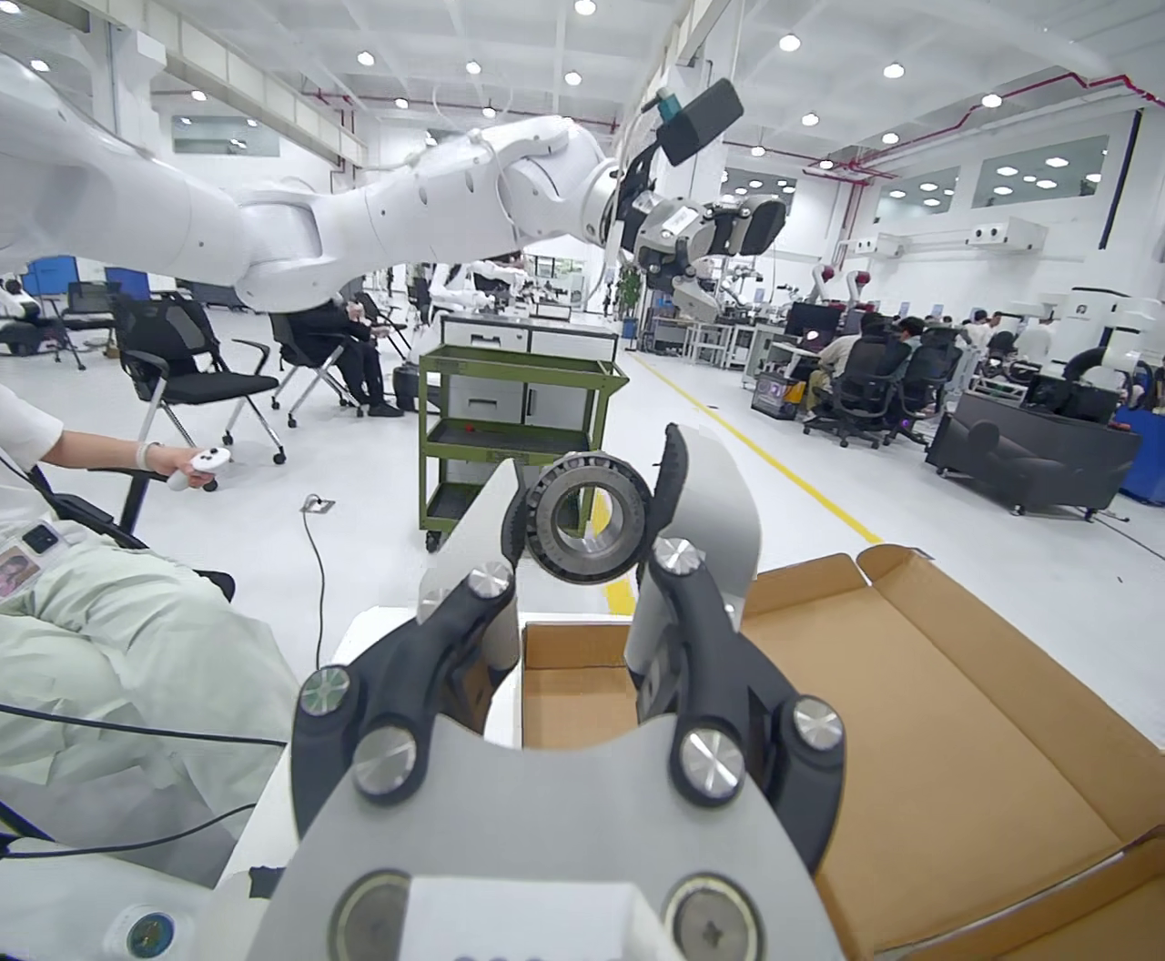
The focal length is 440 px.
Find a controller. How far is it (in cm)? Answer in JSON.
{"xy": [212, 459], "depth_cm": 78.1}
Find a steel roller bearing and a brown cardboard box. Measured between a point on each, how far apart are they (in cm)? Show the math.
Steel roller bearing: at (592, 559), depth ≈ 12.0 cm
Brown cardboard box: at (1001, 822), depth ≈ 27.5 cm
Gap across the image ≈ 38.7 cm
Depth gap = 27.5 − 12.0 = 15.5 cm
Total distance = √(gap across the image² + depth gap²) = √(38.7² + 15.5²) = 41.7 cm
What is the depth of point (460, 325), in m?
1.68
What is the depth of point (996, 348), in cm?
339.9
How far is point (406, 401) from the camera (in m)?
2.95
